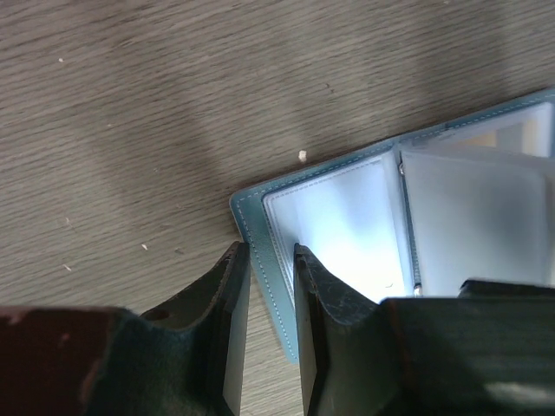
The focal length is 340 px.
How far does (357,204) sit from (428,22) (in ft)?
0.257

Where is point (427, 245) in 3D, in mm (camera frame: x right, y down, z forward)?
(70, 17, 159)

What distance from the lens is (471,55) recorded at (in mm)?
142

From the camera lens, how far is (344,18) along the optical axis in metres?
0.128

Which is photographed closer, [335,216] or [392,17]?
[392,17]

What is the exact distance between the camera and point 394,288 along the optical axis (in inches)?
6.88

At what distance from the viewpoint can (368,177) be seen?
0.495ft

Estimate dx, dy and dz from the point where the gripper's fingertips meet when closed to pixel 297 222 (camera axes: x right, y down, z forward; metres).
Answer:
(0.012, -0.013, 0.004)

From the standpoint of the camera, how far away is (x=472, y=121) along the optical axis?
0.497 ft

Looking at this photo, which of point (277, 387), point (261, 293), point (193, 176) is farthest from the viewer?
point (277, 387)

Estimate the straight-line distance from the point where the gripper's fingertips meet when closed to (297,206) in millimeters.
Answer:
23

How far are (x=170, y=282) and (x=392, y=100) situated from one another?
5.05 inches

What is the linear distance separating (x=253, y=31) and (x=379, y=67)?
5.2 cm

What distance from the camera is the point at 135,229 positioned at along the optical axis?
0.146m

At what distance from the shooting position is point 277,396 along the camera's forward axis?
202mm

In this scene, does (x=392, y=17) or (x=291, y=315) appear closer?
(x=392, y=17)

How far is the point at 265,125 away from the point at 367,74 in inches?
1.82

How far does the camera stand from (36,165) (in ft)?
0.425

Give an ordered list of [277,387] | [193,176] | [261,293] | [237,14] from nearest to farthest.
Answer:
[237,14] → [193,176] → [261,293] → [277,387]

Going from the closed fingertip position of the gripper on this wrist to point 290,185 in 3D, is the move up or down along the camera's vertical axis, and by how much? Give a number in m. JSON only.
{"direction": "up", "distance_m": 0.029}

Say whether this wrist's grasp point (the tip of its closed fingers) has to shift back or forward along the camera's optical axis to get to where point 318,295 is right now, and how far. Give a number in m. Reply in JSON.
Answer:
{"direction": "back", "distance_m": 0.064}

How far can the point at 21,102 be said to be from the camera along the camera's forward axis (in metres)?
0.120

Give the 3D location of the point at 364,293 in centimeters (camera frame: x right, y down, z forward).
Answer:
(4.4, 4.2, 17.3)

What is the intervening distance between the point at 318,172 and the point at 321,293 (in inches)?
2.86

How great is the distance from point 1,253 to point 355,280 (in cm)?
15.8

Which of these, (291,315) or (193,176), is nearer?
(193,176)

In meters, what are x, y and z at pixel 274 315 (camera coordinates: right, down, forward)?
(-0.002, 0.054, 0.175)
